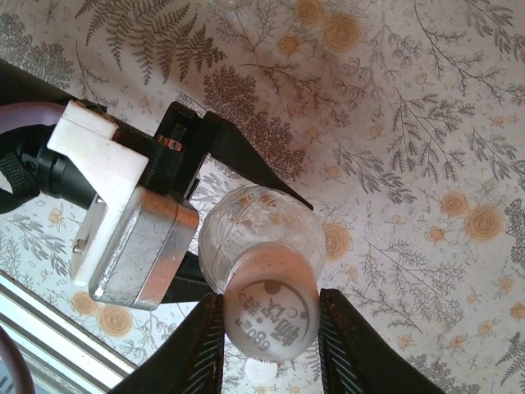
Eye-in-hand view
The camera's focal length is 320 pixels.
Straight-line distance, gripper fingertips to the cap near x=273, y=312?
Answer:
0.1 in
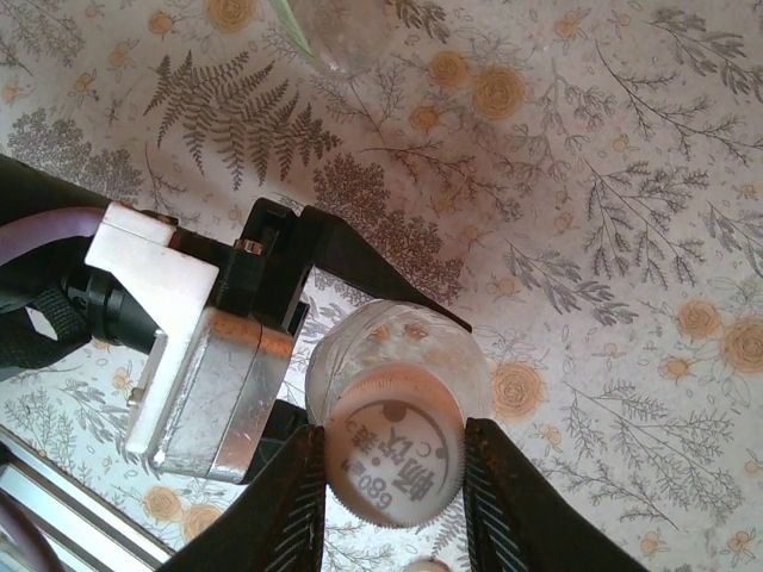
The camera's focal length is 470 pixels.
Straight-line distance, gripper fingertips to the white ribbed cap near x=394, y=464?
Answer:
0.2 in
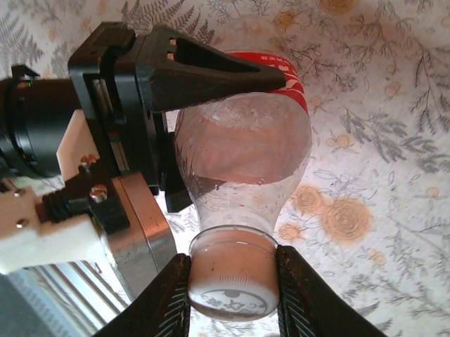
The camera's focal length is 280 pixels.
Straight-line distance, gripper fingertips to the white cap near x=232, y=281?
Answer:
0.8 in
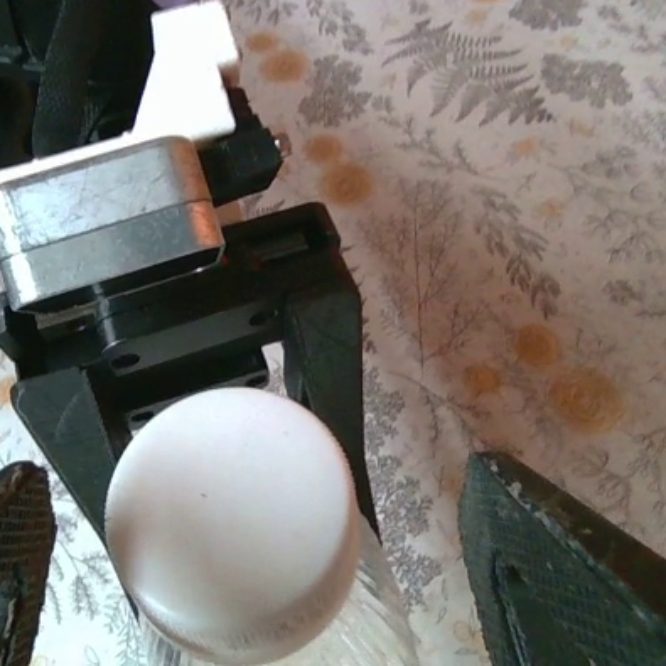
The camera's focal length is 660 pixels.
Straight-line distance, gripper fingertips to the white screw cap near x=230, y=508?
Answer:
0.2 in
